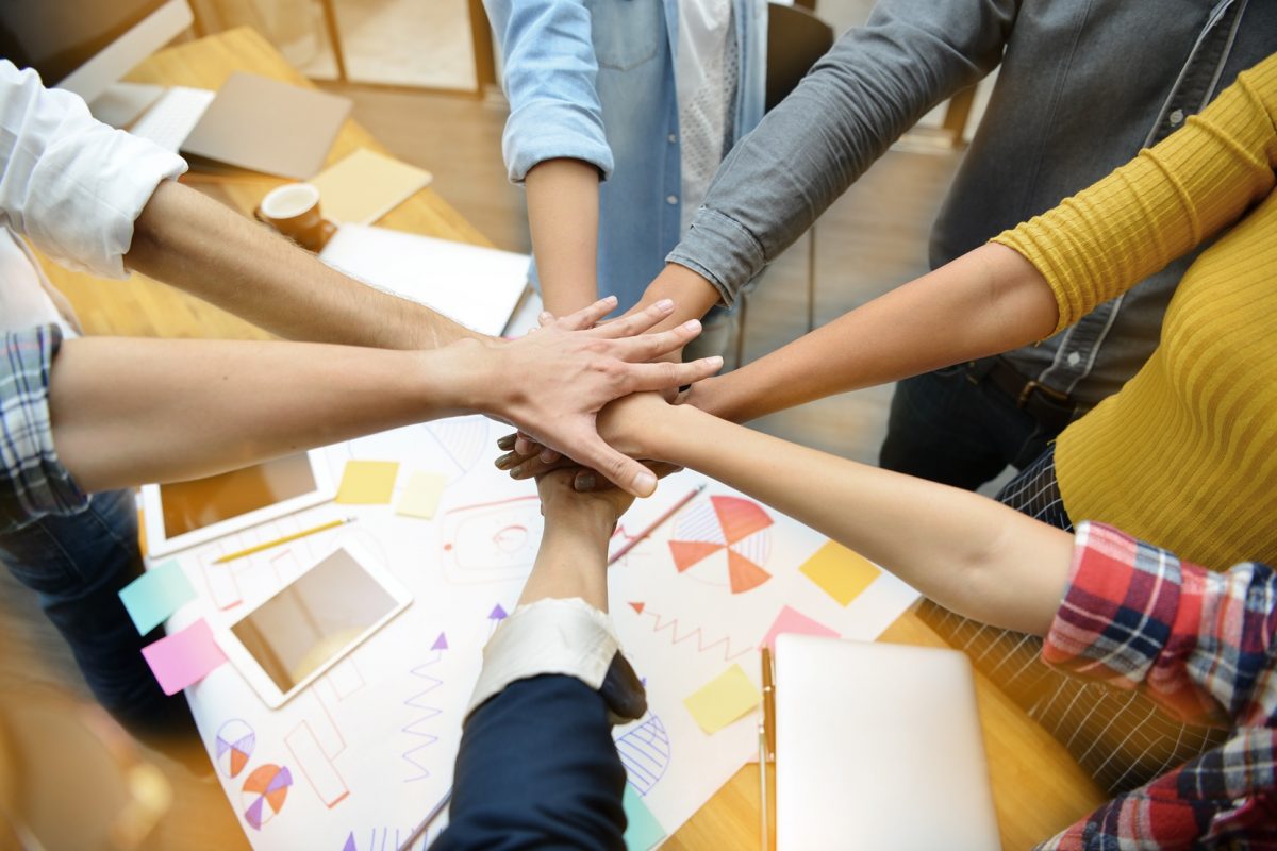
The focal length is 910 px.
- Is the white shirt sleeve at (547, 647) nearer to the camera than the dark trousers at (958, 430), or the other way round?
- The white shirt sleeve.
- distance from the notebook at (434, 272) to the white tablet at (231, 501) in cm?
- 44.0 centimeters.
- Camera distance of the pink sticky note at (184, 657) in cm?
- 96.1 centimeters.
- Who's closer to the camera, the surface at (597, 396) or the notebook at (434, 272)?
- The surface at (597, 396).
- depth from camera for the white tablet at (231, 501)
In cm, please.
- 107.4 centimeters.
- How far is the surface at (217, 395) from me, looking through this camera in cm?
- 79.2 centimeters.
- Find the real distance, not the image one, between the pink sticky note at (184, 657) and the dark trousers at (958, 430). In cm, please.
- 97.8 centimeters.
